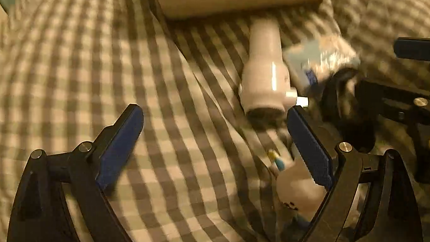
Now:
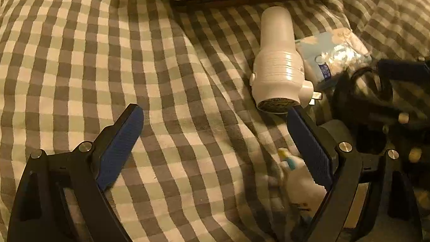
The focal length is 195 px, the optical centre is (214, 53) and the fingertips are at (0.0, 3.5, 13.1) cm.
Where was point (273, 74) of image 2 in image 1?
[260, 84]
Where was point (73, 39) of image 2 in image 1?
[78, 59]
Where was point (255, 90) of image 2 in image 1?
[243, 99]
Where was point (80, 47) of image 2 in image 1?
[85, 65]
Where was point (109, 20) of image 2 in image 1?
[111, 40]
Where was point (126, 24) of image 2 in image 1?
[126, 44]
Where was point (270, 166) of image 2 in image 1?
[260, 169]
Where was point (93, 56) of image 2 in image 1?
[97, 73]
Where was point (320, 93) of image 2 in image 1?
[307, 98]
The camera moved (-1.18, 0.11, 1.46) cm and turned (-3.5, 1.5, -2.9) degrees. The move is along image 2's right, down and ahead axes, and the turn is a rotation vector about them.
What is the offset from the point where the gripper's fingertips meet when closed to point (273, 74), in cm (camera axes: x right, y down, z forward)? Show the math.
Match in image 1: (260, 84)
Lens distortion: small
With the camera's turn undone = (260, 84) rotated by (3.5, -1.5, 2.9) degrees = (253, 74)
Parallax in x = 253 - 273 = -20 px
Pixels from centre = 253 - 214 = 39 px
Depth = (focal length * move right - pixels from centre * move ahead) / parallax = (195 * (-1.18) - 39 * 1.46) / (-20) = (-230.1 - 56.94) / (-20) = -287.04 / (-20) = 14.4 cm
Right of the camera ~ 4.5 cm
Down from the camera ~ 1.6 cm
From the fingertips = (right, down, depth) - fingertips = (4.5, 1.6, 14.4) - (0.0, 3.5, 13.1) = (4.5, -1.9, 1.3) cm
Would the fingertips close on that exact spot? no
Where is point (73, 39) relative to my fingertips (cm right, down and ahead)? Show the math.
Match in image 1: (78, 59)
Lens distortion: too large to triangulate
Depth ~ 11.1 cm
Right of the camera ~ -10.0 cm
Down from the camera ~ -1.0 cm
From the fingertips = (right, down, depth) - fingertips = (-10.0, -1.0, 11.1) - (0.0, 3.5, 13.1) = (-10.0, -4.5, -2.0) cm
Would the fingertips close on that exact spot? no
